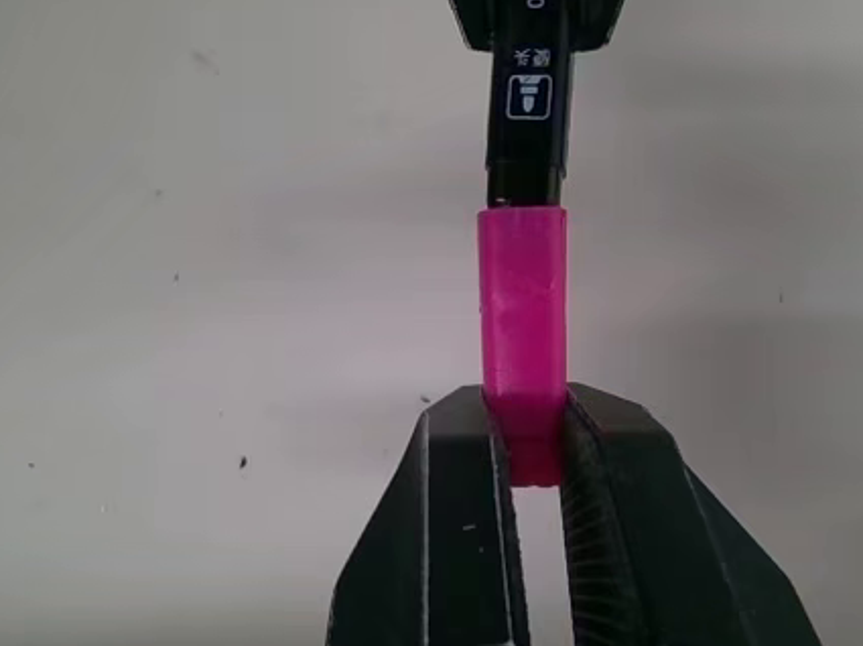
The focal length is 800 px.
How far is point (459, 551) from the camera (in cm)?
6.6
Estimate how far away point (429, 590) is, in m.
0.064
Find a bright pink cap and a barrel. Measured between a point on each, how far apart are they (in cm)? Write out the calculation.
Bright pink cap: at (520, 315), depth ≈ 9.4 cm
Barrel: at (530, 124), depth ≈ 9.6 cm
Offset in the image plane ≈ 2.3 cm
Depth offset = 9.6 - 9.4 = 0.2 cm
Total distance = √(offset in the image plane² + depth offset²) = √(2.3² + 0.2²) = 2.3 cm
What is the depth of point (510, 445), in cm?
9.6
